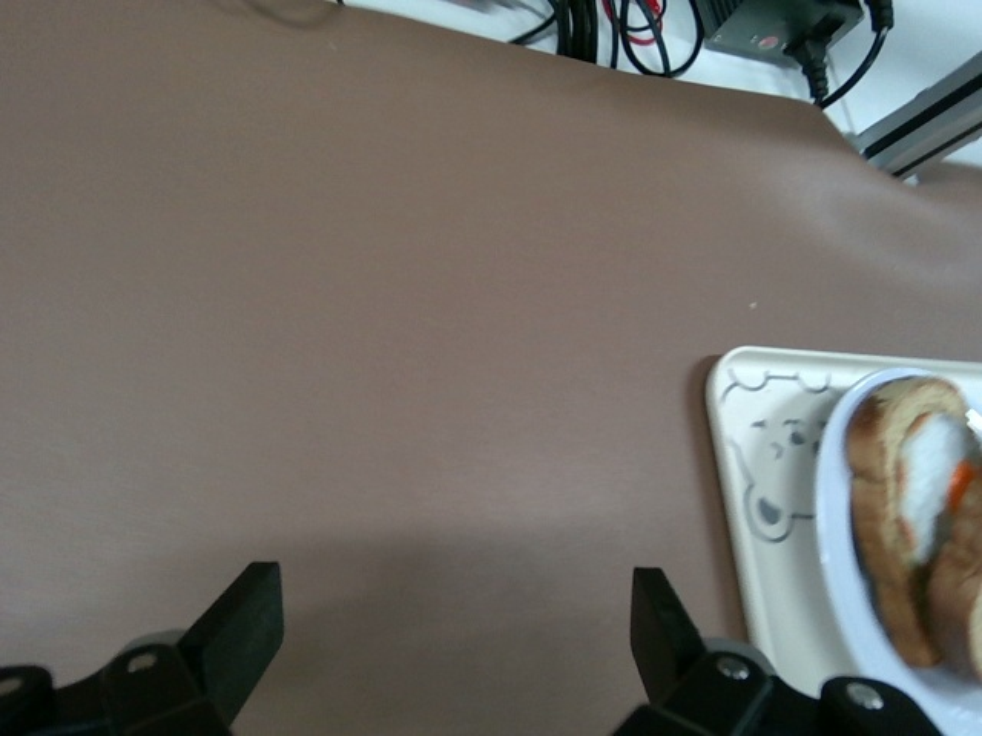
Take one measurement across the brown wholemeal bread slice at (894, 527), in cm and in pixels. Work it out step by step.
Real span ≈ 14.0 cm
Endpoints: (883, 625), (913, 377)
Span in pixels = √((913 − 883)² + (625 − 377)²) = 250 px
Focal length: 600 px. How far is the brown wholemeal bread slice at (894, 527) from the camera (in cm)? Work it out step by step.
Distance from the camera = focal length × real span / span in pixels = 600 × 14.0 / 250 = 33.6 cm
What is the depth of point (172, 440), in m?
0.234
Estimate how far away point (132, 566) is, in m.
0.216
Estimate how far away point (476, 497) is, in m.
0.276
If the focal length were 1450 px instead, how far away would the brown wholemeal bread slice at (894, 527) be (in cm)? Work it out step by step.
Distance from the camera = focal length × real span / span in pixels = 1450 × 14.0 / 250 = 81.2 cm
